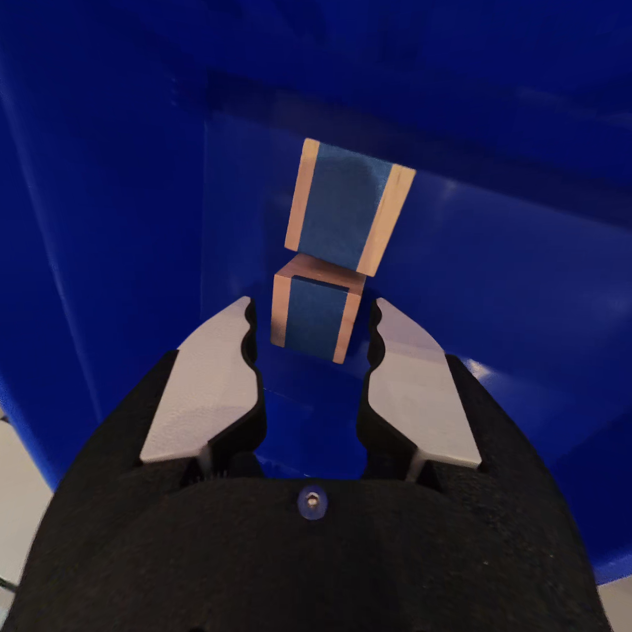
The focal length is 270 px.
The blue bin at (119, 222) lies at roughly 108 millimeters from the camera.
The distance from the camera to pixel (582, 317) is 130 millimeters.
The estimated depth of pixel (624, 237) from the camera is 111 millimeters.
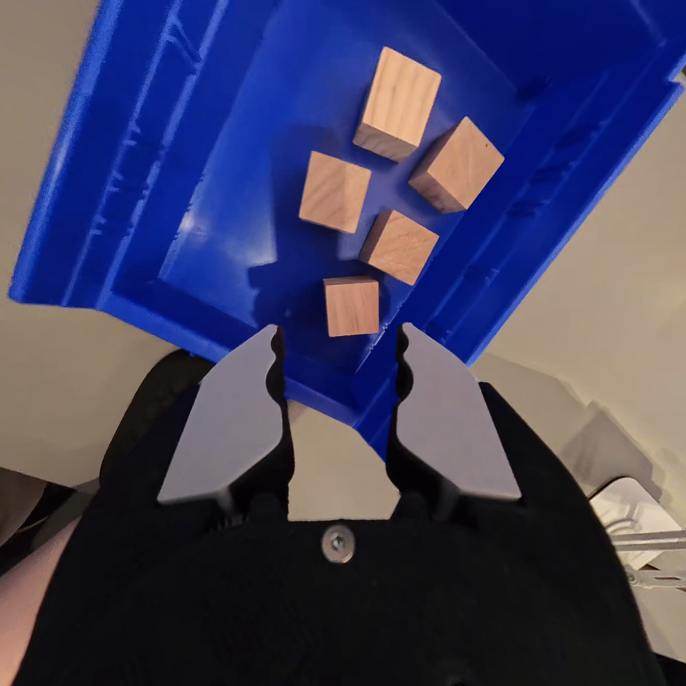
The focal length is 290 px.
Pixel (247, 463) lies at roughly 68 millimeters from the camera.
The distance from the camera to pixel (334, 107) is 201 millimeters.
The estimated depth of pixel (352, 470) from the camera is 318 millimeters.
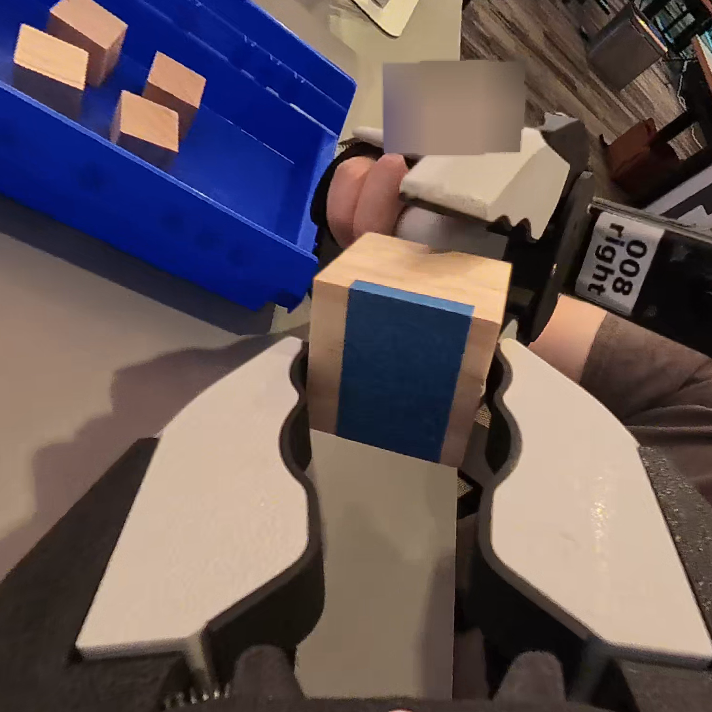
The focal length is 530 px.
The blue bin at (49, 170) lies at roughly 335 millimeters from the camera.
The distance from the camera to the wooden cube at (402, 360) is 111 millimeters.
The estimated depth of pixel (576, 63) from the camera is 3636 millimeters.
